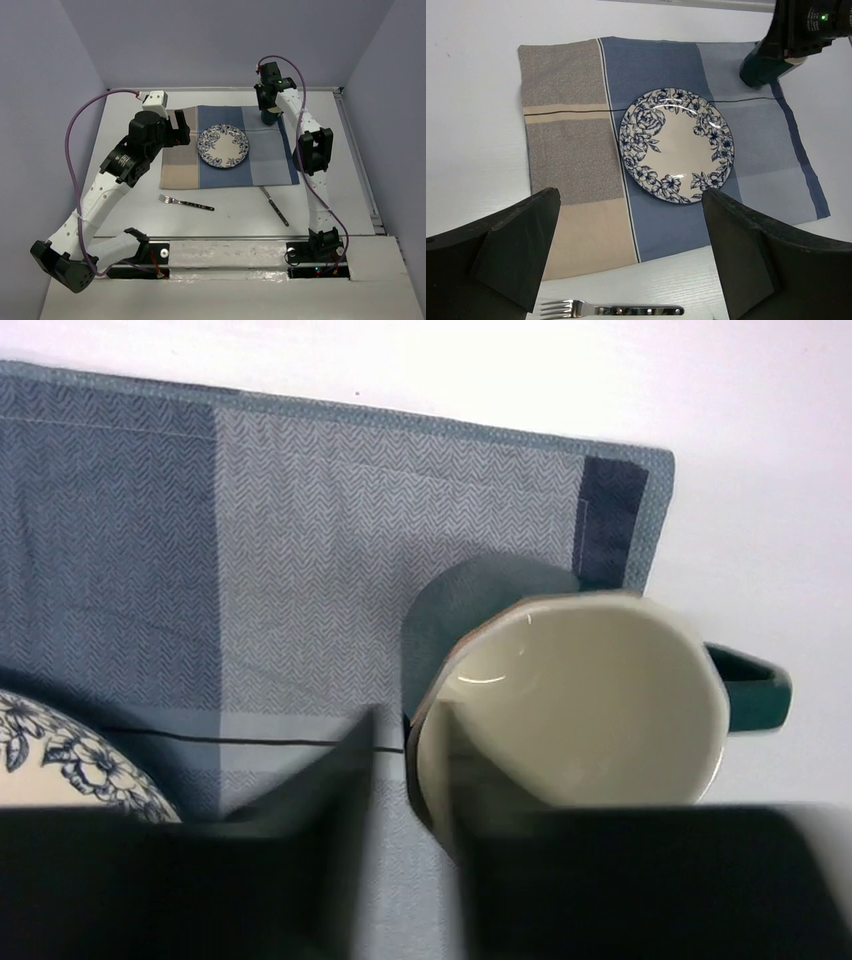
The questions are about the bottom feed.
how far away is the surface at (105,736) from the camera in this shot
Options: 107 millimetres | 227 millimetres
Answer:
227 millimetres
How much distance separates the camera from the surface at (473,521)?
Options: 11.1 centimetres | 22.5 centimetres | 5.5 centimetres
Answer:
22.5 centimetres
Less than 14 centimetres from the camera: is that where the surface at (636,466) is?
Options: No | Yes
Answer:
No
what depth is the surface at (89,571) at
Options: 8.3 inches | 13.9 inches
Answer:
8.3 inches
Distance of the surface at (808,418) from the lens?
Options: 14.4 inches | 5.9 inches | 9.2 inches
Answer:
9.2 inches
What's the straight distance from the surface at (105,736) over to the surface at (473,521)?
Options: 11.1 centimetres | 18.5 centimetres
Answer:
18.5 centimetres
